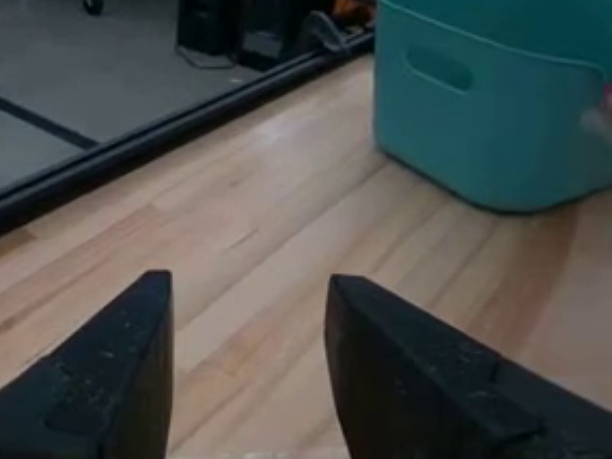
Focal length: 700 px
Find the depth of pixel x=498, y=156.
48.6 centimetres
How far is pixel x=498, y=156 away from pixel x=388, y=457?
42.4 centimetres
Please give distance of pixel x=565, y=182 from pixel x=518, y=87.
7.9 centimetres
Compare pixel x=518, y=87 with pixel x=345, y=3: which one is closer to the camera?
pixel x=518, y=87
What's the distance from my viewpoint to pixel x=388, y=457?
8.6 centimetres
